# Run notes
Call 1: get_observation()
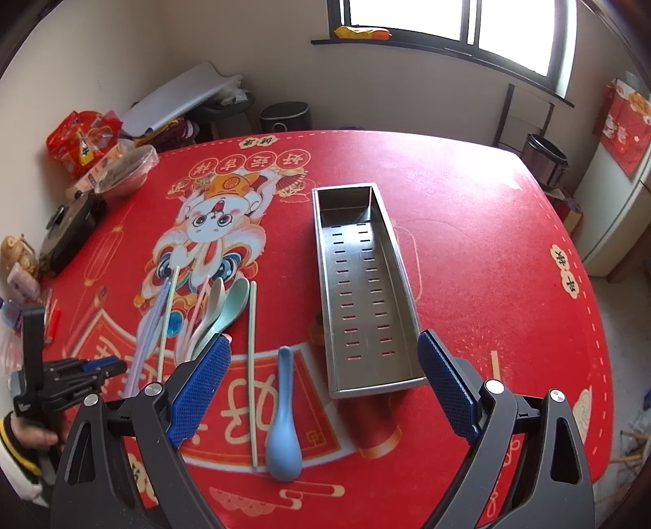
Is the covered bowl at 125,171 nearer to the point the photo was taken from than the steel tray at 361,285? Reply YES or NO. NO
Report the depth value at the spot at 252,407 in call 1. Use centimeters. About 23.2 cm
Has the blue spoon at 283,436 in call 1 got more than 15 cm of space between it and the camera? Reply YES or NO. YES
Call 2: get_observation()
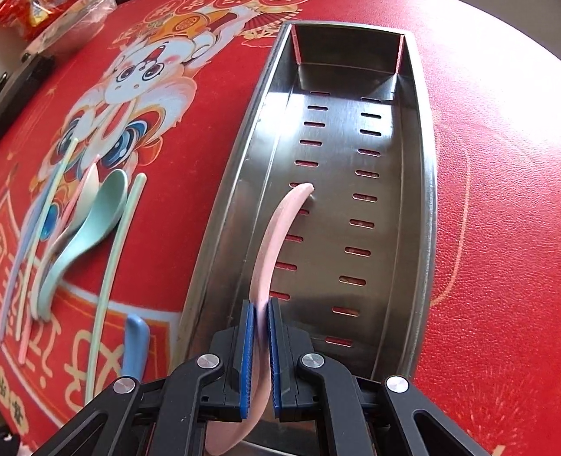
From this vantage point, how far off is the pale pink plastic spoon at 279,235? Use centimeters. About 12.6 cm
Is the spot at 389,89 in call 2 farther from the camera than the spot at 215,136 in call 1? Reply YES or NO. NO
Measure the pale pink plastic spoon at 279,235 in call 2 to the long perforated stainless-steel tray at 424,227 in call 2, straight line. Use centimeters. About 6.6 cm
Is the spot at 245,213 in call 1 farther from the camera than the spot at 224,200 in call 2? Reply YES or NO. YES
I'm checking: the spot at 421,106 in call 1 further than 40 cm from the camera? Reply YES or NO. YES
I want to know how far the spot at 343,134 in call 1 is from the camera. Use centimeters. About 53.8 cm
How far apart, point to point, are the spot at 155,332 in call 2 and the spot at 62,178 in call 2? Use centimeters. About 19.8 cm
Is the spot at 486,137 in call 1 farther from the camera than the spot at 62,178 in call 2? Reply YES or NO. YES
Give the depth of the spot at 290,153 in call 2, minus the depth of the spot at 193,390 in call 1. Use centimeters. 8.4 cm
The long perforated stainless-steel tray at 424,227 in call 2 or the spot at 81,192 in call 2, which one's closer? The long perforated stainless-steel tray at 424,227 in call 2
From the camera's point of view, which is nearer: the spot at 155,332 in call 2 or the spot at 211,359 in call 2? The spot at 211,359 in call 2
